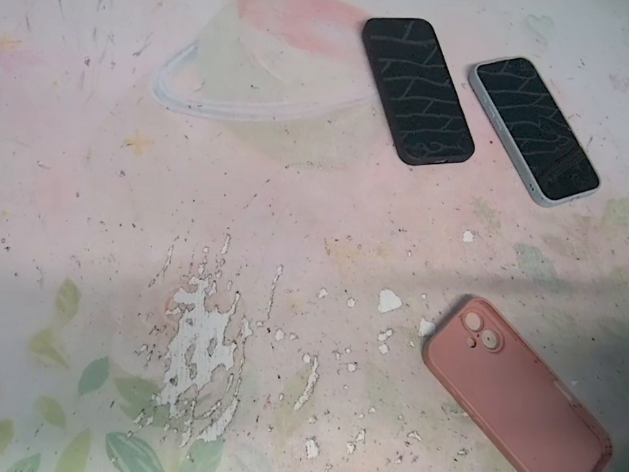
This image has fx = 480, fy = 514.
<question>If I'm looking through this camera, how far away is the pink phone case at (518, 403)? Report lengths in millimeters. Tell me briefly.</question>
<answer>Around 380 mm.</answer>
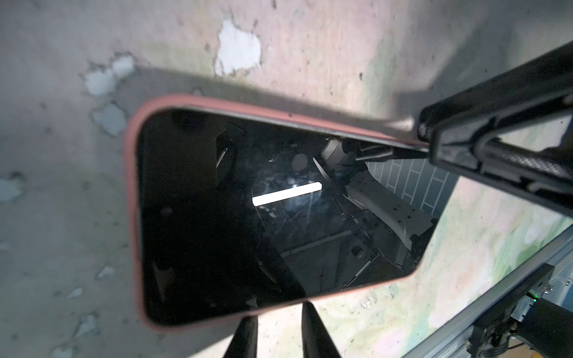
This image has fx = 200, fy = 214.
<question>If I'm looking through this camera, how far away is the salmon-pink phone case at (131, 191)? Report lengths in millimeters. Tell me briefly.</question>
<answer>Around 63 mm.</answer>
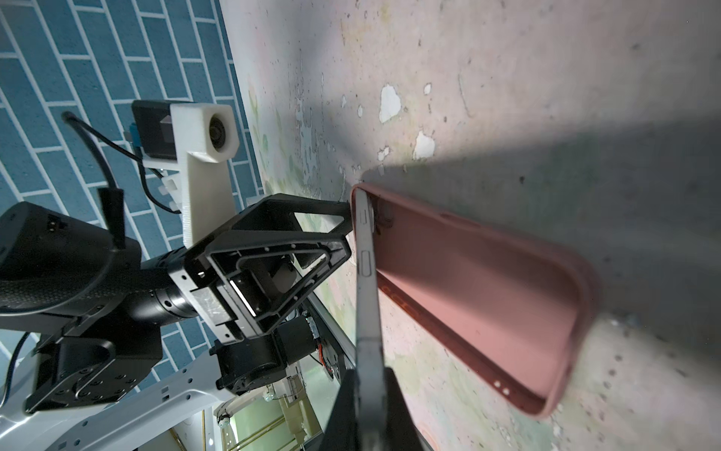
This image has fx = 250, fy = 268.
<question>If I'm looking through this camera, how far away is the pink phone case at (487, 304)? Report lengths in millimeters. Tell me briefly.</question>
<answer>Around 121 mm.</answer>
